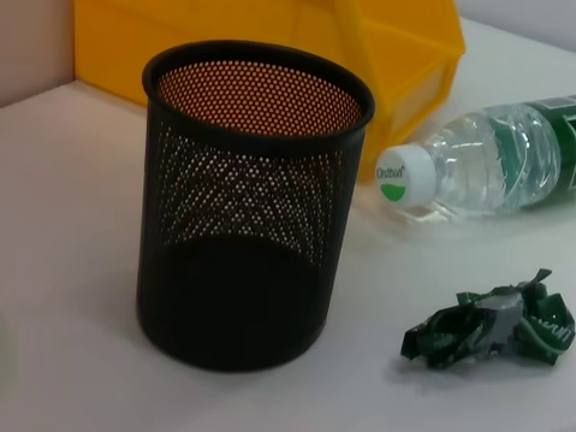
Comparing the white cap at <407, 182> and the bottle, the physically smaller object is the white cap.
Horizontal move in the image needed to bring the bottle to the white cap at <407, 182>: left.
